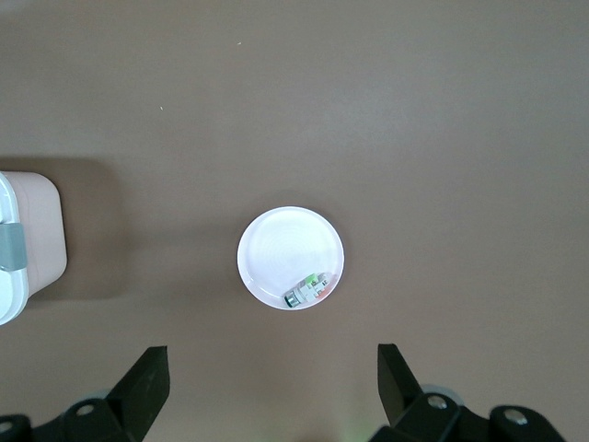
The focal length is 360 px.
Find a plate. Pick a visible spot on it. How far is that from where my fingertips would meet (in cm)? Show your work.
Where the fingertips would meet: pixel (273, 352), depth: about 16.4 cm
Plate: pixel (289, 244), depth: about 62.6 cm
Ahead = object depth - fingertip depth = 62.6 - 16.4 = 46.2 cm
Right of the fingertips: about -0.2 cm
Down from the fingertips: about -2.1 cm
Distance = sqrt(ahead^2 + right^2 + down^2) = sqrt(46.2^2 + (-0.2)^2 + (-2.1)^2) = 46.2 cm
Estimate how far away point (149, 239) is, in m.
0.630
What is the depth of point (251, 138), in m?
0.597
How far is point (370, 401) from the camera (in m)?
0.675
